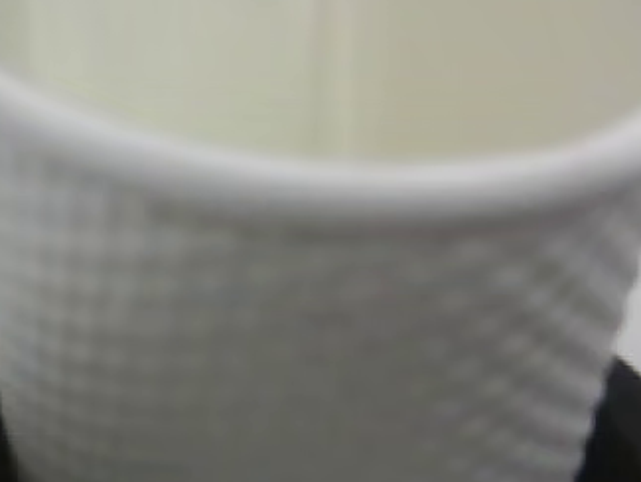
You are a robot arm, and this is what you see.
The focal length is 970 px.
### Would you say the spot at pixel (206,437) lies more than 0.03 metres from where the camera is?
Yep.

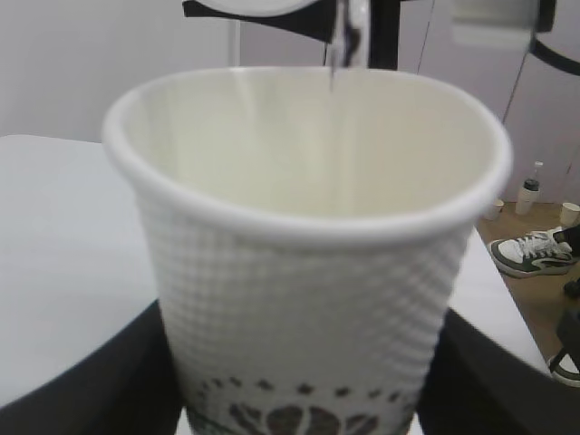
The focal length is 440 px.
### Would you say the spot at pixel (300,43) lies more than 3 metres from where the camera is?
Nope.

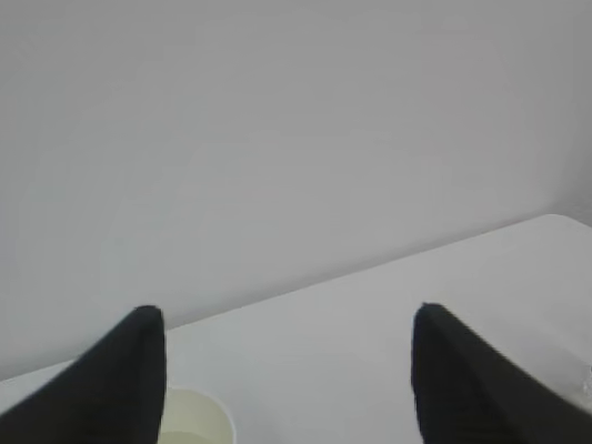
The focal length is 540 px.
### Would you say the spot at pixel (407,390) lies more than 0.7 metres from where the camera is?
Nope.

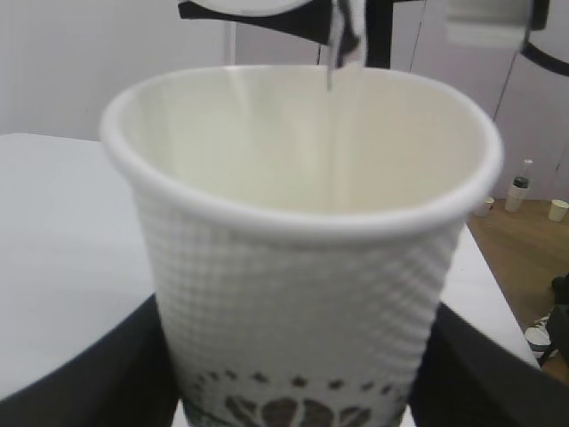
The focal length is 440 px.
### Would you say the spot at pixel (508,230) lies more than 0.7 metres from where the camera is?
Yep.

